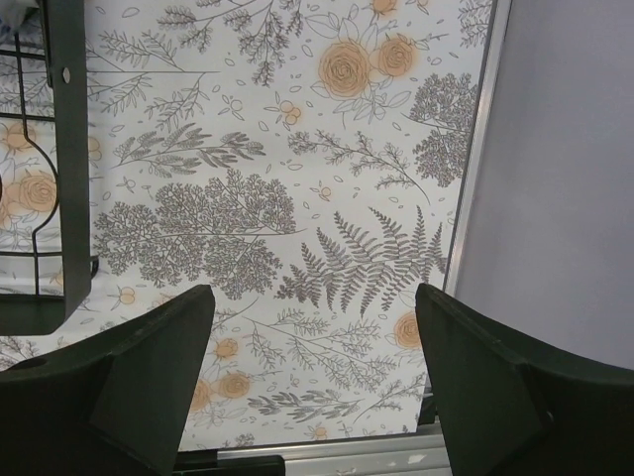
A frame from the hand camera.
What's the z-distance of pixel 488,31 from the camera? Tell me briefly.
The z-distance from the camera to pixel 488,31 is 0.301 m.
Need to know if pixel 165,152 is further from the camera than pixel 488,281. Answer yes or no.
No
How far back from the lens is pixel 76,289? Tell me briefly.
Measured from the camera, pixel 76,289 is 0.258 m away.
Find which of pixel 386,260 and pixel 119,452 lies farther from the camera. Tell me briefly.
Between pixel 386,260 and pixel 119,452, the object deeper in the scene is pixel 386,260.
